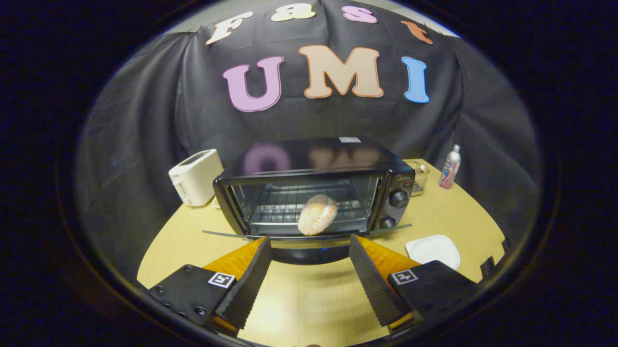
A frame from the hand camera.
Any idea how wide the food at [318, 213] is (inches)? 2.1
